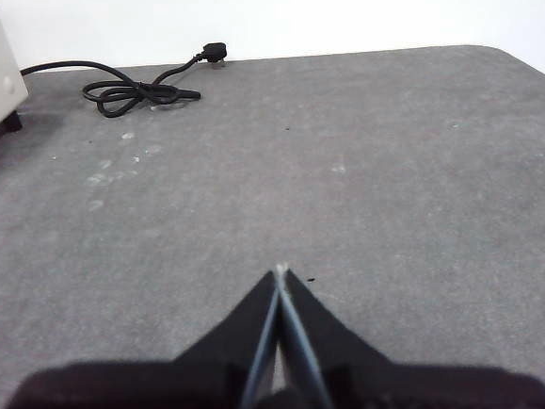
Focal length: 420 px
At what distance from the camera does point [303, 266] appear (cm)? 30.6 cm.
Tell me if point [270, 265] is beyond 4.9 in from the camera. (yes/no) Yes.
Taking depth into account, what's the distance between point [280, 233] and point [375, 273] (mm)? 81 mm.
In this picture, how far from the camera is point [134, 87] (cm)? 55.3 cm.
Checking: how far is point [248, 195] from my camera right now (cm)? 38.4 cm.
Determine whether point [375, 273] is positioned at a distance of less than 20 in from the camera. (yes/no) Yes.
